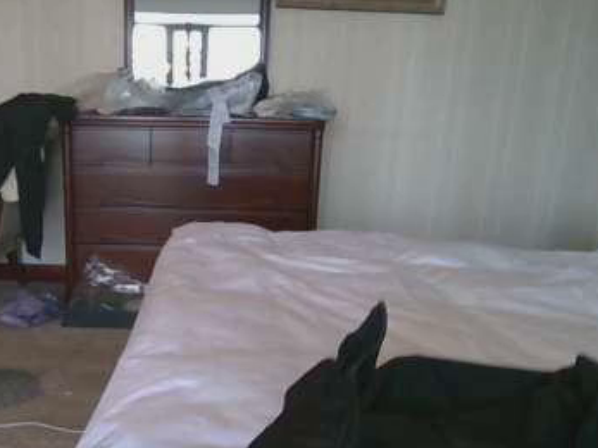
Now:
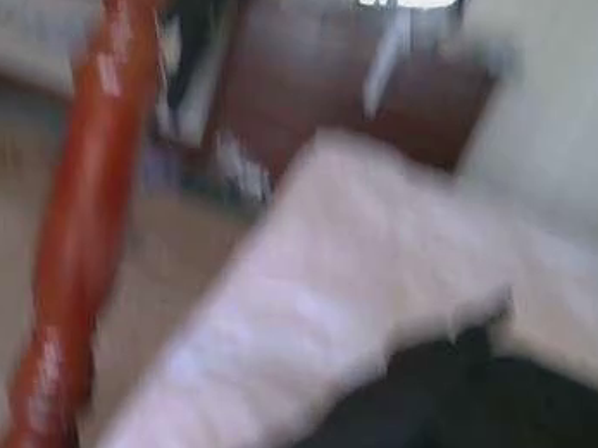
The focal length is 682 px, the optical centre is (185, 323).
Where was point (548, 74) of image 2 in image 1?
[362, 114]
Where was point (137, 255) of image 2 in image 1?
[34, 395]
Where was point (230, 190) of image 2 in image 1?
[113, 310]
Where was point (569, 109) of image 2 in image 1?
[391, 138]
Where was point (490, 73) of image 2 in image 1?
[313, 127]
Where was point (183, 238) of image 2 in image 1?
[77, 363]
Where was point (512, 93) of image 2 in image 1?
[338, 139]
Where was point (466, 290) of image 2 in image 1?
[352, 319]
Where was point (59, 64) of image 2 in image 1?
out of view
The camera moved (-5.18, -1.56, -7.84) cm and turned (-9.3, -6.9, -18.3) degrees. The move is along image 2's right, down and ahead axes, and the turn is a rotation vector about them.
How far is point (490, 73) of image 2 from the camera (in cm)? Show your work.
In image 1: (313, 127)
Lens distortion: small
Without the rotation = (313, 127) rotated by (9.3, 6.9, 18.3) degrees = (489, 62)
Disparity in y = 62 - 73 = -11 px
Pixels from centre = 62 - 323 = -261 px
Depth = (focal length * move down - pixels from centre * move ahead) / disparity = (682 * (-1.56) - (-261) * (-7.84)) / (-11) = (-1063.92 - 2046.24) / (-11) = -3110.16 / (-11) = 282.7 cm
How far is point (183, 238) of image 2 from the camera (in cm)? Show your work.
In image 1: (77, 363)
Lens distortion: small
Without the rotation = (77, 363) rotated by (9.3, 6.9, 18.3) degrees = (169, 231)
Disparity in x = 169 - 183 = -14 px
Pixels from centre = 169 - 185 = -16 px
Depth = (focal length * move right - pixels from centre * move ahead) / disparity = (682 * (-5.18) - (-16) * (-7.84)) / (-14) = (-3532.76 - 125.44) / (-14) = -3658.2 / (-14) = 261.3 cm
